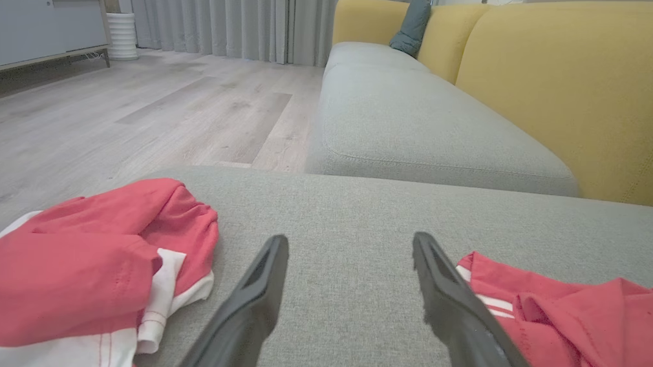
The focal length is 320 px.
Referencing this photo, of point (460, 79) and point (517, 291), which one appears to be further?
point (460, 79)

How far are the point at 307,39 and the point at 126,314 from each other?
3.777m

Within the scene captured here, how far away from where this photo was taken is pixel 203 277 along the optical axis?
0.222m

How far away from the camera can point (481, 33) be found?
1.324 m

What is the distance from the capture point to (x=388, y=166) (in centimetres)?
59.6

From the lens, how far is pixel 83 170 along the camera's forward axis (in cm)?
115.8

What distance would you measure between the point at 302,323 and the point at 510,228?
249mm

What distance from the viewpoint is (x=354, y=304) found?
22.5 cm

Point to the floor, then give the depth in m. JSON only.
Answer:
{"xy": [129, 112], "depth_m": 1.757}

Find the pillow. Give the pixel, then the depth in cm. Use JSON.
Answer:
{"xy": [412, 24], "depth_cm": 226.4}

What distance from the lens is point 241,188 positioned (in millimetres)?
384

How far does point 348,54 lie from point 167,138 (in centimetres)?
106.3

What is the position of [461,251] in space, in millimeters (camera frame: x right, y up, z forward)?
(126, -63, 284)

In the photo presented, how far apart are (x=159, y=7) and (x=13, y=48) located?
1971mm

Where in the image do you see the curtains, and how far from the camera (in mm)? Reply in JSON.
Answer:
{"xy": [225, 8], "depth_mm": 3473}

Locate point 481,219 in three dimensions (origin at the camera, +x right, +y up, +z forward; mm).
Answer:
(173, -40, 340)

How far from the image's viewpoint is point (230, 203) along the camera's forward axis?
0.348 metres

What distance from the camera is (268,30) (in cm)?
353.4

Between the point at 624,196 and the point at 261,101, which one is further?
the point at 261,101

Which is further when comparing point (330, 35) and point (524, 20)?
point (330, 35)
